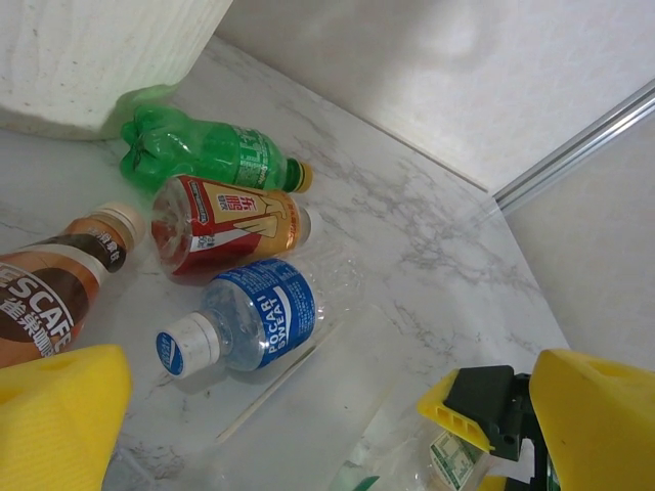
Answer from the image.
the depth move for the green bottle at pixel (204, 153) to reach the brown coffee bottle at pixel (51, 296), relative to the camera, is closer
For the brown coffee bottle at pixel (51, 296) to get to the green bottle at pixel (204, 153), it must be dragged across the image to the right.
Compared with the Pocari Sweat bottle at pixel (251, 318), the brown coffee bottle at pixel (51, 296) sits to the left in the photo.
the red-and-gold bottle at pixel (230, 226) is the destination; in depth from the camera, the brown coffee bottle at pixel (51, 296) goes farther
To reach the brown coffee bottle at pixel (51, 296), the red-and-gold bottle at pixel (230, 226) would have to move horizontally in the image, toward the left.
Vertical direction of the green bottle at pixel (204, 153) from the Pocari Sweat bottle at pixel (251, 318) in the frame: up
